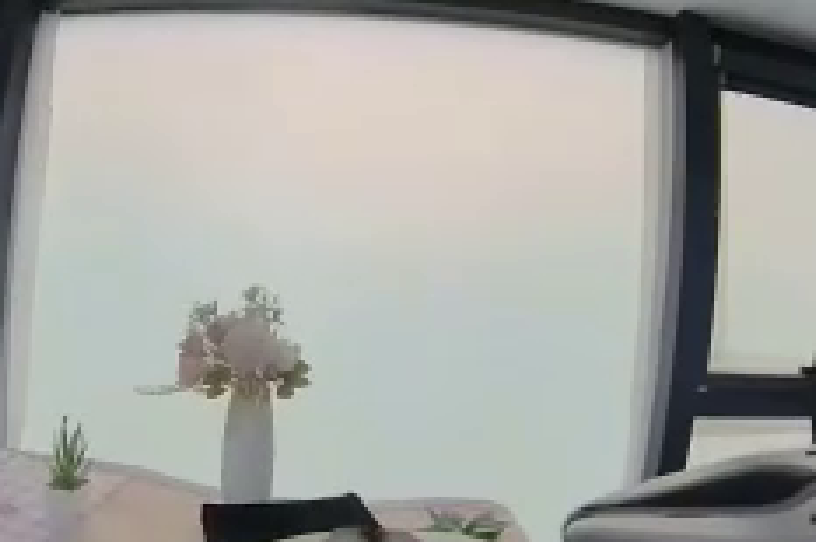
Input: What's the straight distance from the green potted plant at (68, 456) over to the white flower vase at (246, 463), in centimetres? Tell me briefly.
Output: Around 24.7 centimetres, point to point.
